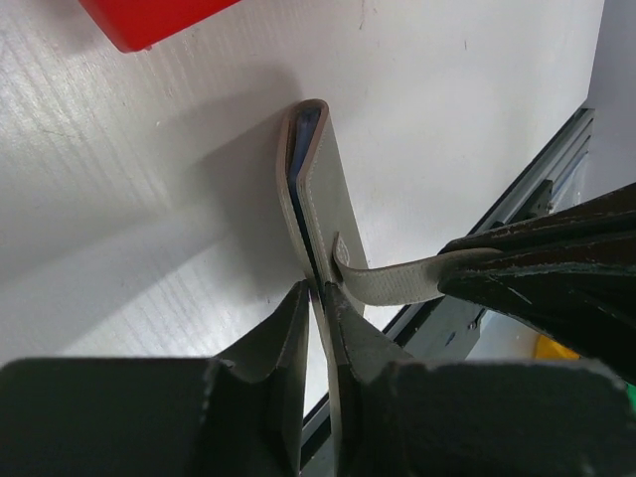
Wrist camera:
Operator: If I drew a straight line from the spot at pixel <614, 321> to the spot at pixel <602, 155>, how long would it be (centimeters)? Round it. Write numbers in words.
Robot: Sixty-seven centimetres.
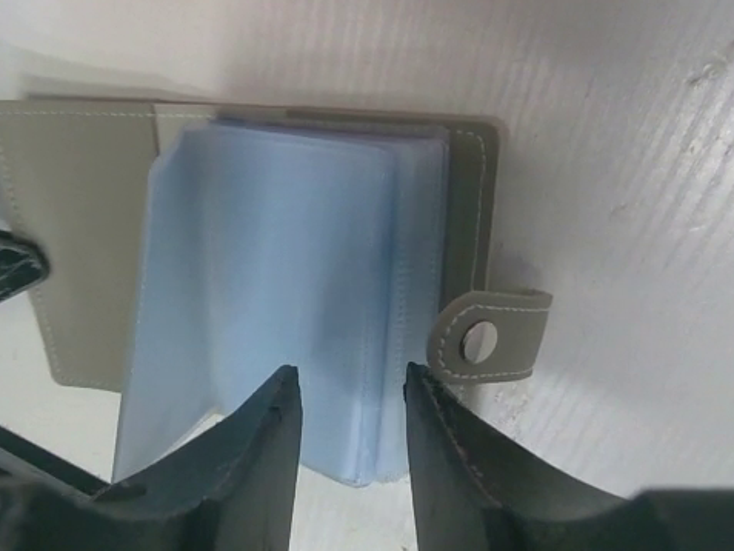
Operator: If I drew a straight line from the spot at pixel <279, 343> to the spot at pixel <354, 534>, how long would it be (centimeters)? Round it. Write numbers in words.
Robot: Nine centimetres.
